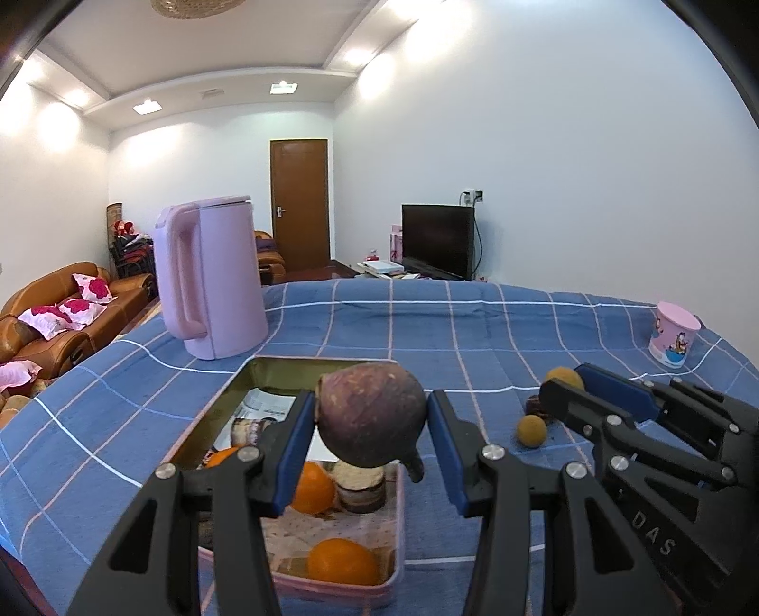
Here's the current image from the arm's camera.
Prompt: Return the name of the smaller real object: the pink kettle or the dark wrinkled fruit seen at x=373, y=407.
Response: the dark wrinkled fruit

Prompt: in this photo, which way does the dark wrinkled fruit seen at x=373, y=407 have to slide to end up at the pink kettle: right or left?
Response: left

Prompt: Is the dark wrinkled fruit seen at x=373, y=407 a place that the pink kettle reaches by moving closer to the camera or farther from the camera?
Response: closer

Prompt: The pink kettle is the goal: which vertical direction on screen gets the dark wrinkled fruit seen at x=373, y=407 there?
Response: up

